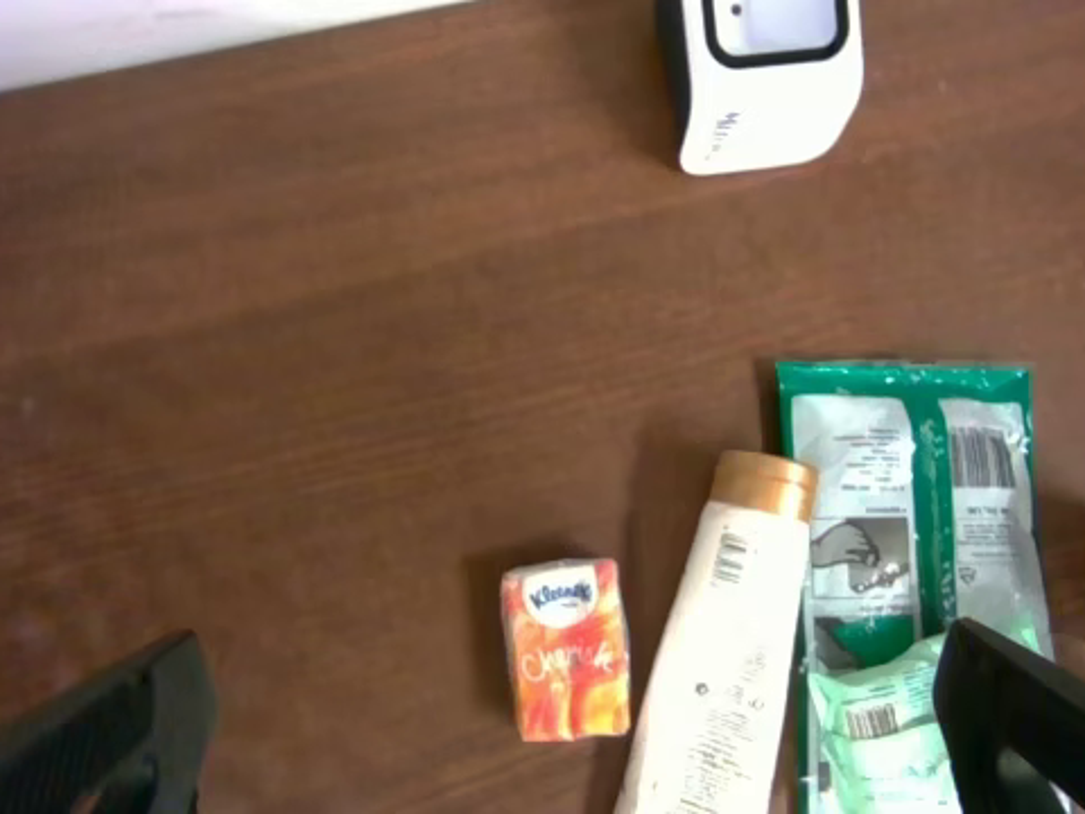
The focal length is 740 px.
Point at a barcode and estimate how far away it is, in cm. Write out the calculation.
Location: (979, 455)
Edges: (983, 428), (983, 487)
Span in pixels = 487 − 428 = 59 px
Physical span ≈ 3.1 cm
Distance from the camera = focal length × physical span ÷ span in pixels = 740 × 3.1 ÷ 59 = 38.9 cm
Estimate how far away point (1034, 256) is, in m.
0.422
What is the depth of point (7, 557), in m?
0.344
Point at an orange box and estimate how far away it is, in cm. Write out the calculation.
Location: (563, 618)
Edges: (556, 564), (580, 737)
Span in pixels = √((580 − 556)² + (737 − 564)²) = 175 px
Physical span ≈ 7.7 cm
Distance from the camera = focal length × physical span ÷ span in pixels = 740 × 7.7 ÷ 175 = 32.6 cm
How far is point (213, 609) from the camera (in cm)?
34.8
